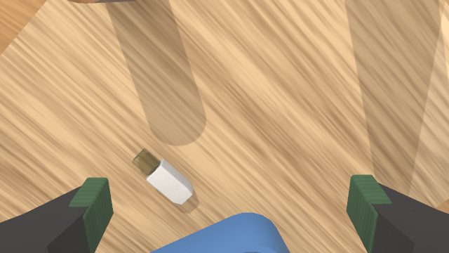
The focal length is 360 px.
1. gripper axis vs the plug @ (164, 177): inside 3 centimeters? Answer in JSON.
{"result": false}
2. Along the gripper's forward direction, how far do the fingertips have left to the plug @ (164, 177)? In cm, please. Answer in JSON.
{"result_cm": 8.1}
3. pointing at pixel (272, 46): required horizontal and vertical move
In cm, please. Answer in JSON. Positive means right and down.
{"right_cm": 2.8, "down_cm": -4.6}
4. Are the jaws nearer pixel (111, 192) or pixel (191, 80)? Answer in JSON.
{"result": "pixel (191, 80)"}
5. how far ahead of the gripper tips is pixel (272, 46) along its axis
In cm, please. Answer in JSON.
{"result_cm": 10.0}
